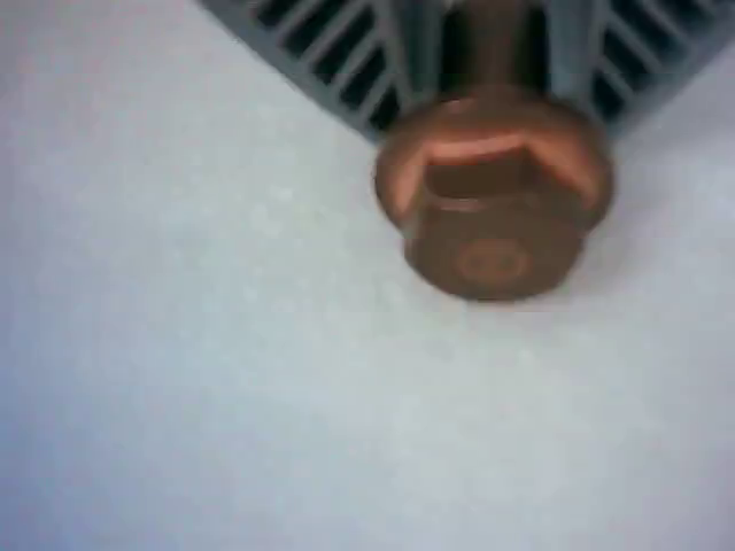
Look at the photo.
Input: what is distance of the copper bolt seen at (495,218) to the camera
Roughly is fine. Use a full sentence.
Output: The camera sees the copper bolt seen at (495,218) at a depth of 7 cm.
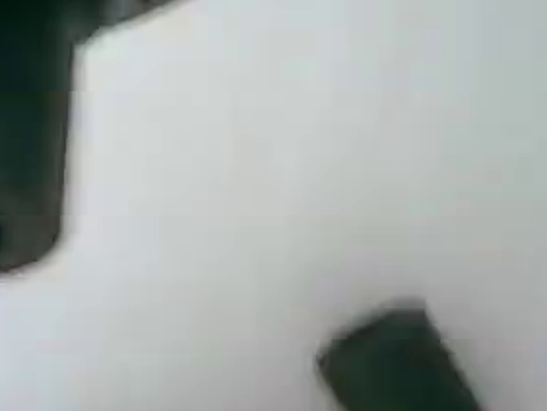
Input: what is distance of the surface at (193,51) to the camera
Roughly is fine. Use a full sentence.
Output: The camera sees the surface at (193,51) at a depth of 31 cm.
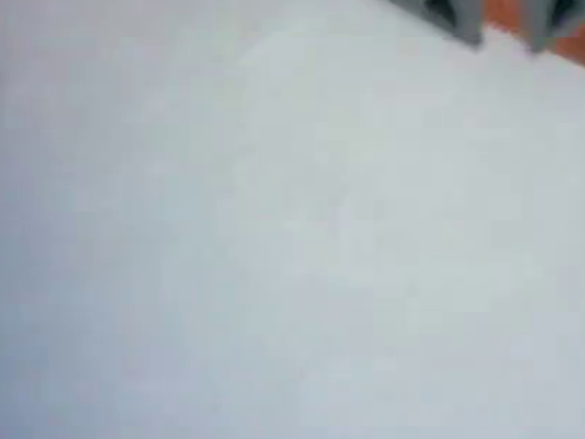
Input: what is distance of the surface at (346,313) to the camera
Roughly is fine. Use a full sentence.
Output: The camera sees the surface at (346,313) at a depth of 22 cm.
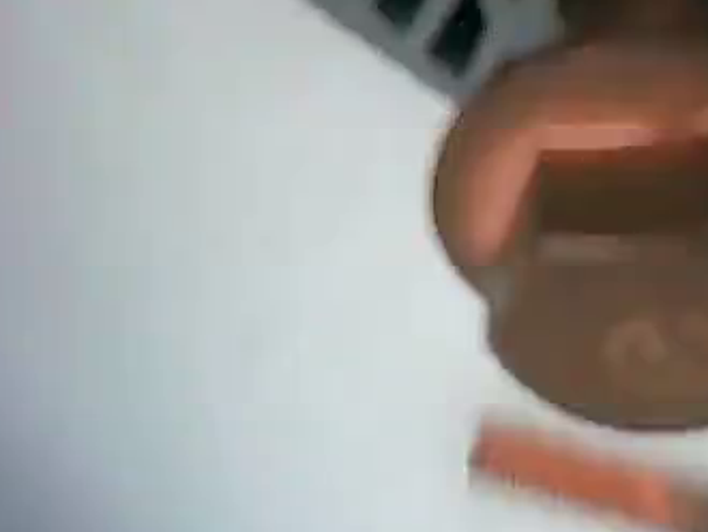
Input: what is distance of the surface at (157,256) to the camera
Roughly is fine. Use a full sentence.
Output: The camera sees the surface at (157,256) at a depth of 28 cm.
